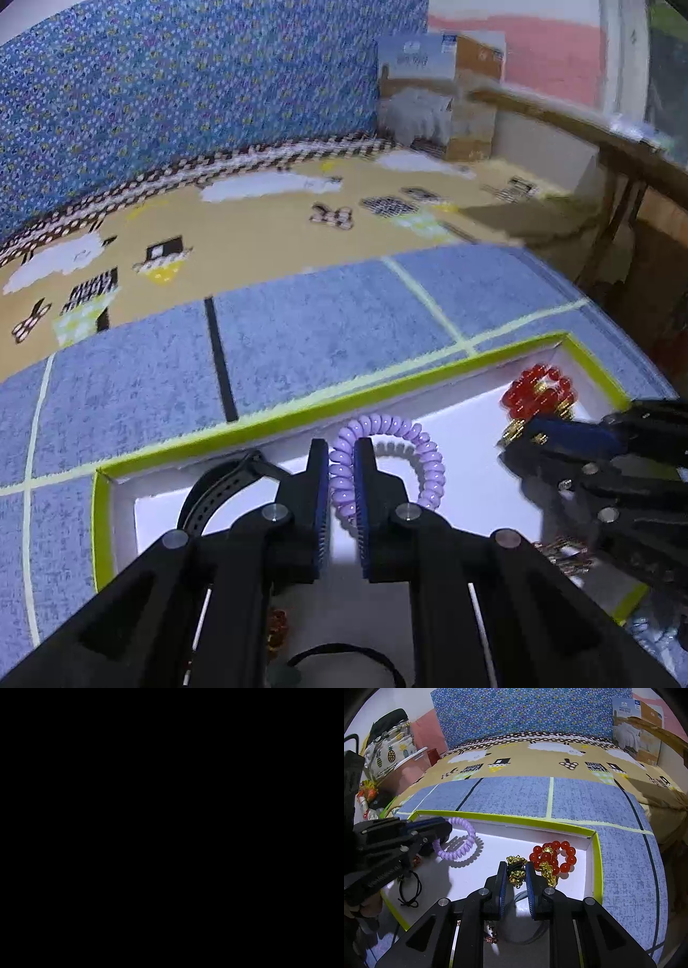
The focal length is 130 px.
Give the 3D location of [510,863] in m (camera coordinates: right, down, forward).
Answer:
(-0.005, 0.029, 0.124)

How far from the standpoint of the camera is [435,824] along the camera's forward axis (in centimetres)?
12.3

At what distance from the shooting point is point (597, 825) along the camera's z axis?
15.3 cm

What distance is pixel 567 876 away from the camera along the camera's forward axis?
0.393ft

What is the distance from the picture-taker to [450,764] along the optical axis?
0.693m

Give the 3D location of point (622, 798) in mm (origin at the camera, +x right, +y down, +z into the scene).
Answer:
(200, -64, 181)

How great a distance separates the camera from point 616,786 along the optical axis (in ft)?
1.059

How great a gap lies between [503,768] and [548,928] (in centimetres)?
52.0

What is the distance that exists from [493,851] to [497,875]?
56 millimetres

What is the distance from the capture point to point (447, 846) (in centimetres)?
16.6

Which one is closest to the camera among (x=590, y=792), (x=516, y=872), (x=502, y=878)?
(x=502, y=878)

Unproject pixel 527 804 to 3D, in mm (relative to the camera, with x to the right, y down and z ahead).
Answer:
(19, -43, 198)

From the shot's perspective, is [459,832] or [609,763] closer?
[459,832]

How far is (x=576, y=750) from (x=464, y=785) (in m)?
0.691

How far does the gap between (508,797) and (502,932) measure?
0.191 metres

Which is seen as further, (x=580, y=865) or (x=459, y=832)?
(x=459, y=832)

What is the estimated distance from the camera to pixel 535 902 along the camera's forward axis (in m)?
0.071

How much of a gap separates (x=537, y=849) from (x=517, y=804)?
94mm

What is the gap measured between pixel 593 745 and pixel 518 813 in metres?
0.998

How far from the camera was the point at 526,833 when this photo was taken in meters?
0.146

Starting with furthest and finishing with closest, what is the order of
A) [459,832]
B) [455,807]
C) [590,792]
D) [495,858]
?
[455,807]
[590,792]
[459,832]
[495,858]

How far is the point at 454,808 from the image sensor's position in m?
0.224
